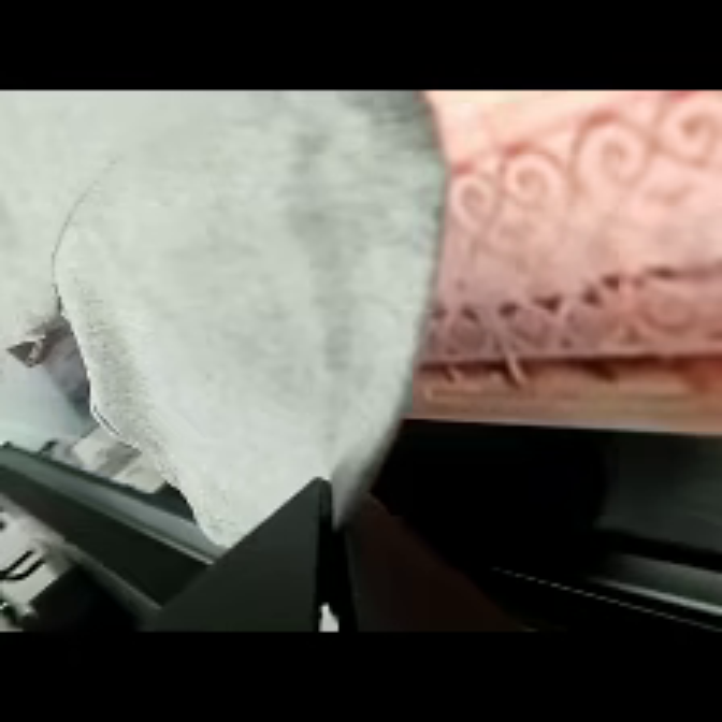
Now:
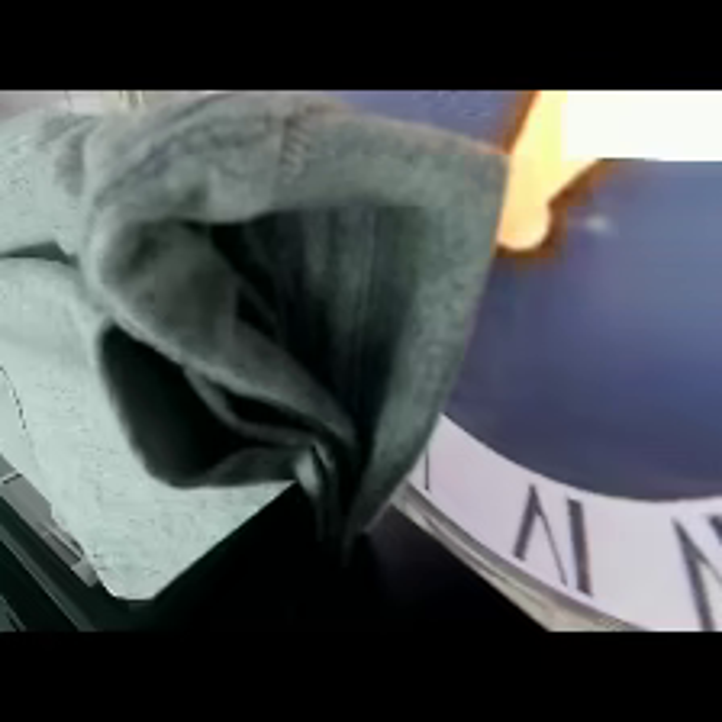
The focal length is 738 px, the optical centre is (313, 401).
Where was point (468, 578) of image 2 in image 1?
on the gripper
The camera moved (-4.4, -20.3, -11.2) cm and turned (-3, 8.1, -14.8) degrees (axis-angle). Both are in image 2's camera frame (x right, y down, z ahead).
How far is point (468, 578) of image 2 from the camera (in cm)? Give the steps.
In image 1: it moves with the camera, so can't triangulate
Estimated depth ≈ 11.5 cm
